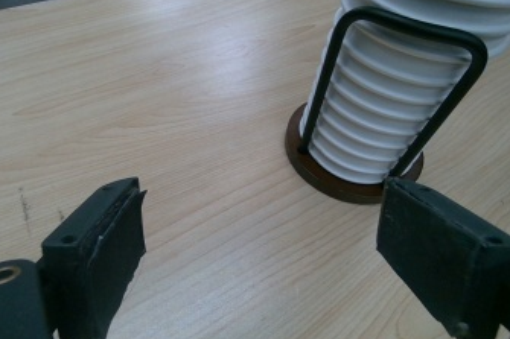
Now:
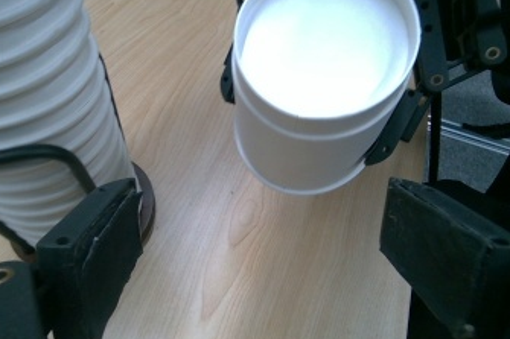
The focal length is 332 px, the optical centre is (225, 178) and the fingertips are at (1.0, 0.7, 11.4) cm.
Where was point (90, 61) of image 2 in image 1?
out of view
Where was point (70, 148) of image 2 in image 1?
[490, 55]
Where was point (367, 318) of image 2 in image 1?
out of view
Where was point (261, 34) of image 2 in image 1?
out of view
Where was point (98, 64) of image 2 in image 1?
out of view
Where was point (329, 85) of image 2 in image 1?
out of view
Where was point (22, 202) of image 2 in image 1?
[383, 93]
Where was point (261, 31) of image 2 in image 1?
out of view
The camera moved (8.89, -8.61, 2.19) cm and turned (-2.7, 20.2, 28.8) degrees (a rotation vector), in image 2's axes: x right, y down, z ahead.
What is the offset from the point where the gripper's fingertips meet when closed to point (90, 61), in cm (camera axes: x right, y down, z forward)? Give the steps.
In image 1: out of view, so can't triangulate
Depth ≈ 14.7 cm
Right of the camera = (x − centre x) × depth / focal length = (90 − 225) × 14.7 / 332 = -6.0 cm
Down from the camera = (y − centre y) × depth / focal length = (61 − 178) × 14.7 / 332 = -5.2 cm
Offset = (right, down, depth) − fingertips = (-6.0, -5.2, 14.7) − (1.0, 0.7, 11.4) = (-7.0, -5.9, 3.3) cm
Would closing now pinch that exact spot? no
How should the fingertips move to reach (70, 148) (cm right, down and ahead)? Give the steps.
In image 1: (490, 55)
Lens distortion: small
With the camera's turn undone = (490, 55) rotated by (2.7, -20.2, -28.8) degrees = (265, -15)
Parallax in x = 265 − 70 = 195 px
Pixels from centre = 265 − 225 = 40 px
Depth = (focal length × move right − pixels from centre × move ahead) / parallax = (332 × 8.89 − 40 × 2.19) / 195 = (2951.48 − 87.6) / 195 = 2863.88 / 195 = 14.7 cm
Right of the camera = (x − centre x) × depth / focal length = (70 − 225) × 14.7 / 332 = -6.9 cm
Down from the camera = (y − centre y) × depth / focal length = (148 − 178) × 14.7 / 332 = -1.3 cm
Offset = (right, down, depth) − fingertips = (-6.9, -1.3, 14.7) − (1.0, 0.7, 11.4) = (-7.9, -2.0, 3.3) cm
Would closing now pinch that exact spot? no
